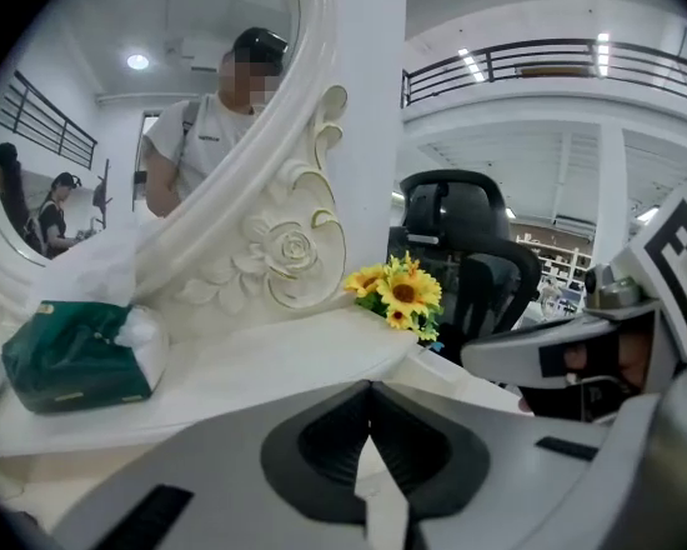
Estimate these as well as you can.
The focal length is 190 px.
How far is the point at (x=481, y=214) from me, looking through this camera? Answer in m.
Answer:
0.347 meters.
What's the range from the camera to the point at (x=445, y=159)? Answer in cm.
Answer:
273.1 centimeters.
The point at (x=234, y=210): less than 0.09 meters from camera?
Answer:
No.
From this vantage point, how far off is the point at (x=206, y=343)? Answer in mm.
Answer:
185 millimeters.
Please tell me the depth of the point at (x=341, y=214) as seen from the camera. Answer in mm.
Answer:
310 millimeters.
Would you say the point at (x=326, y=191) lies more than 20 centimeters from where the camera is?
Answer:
Yes.
